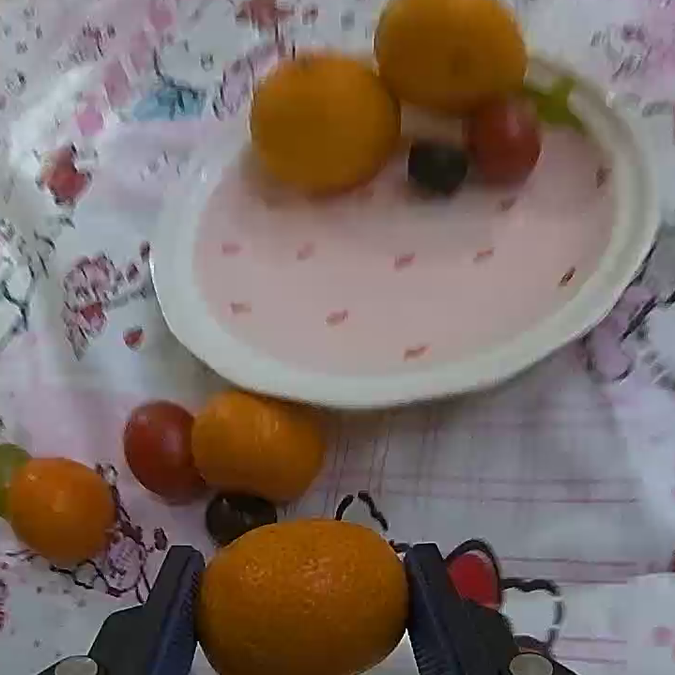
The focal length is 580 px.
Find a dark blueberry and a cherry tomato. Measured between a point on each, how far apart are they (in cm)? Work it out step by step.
Dark blueberry: at (438, 165), depth ~ 20.9 cm
Cherry tomato: at (157, 437), depth ~ 20.5 cm
Offset in the image plane ~ 15.0 cm
Depth offset = 20.9 - 20.5 = 0.4 cm
Total distance = sqrt(offset in the image plane**2 + depth offset**2) = sqrt(15.0**2 + 0.4**2) = 15.0 cm
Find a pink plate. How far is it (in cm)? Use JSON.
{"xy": [371, 297], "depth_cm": 21.3}
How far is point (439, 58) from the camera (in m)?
0.187
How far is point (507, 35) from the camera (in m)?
0.180
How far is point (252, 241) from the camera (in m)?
0.243
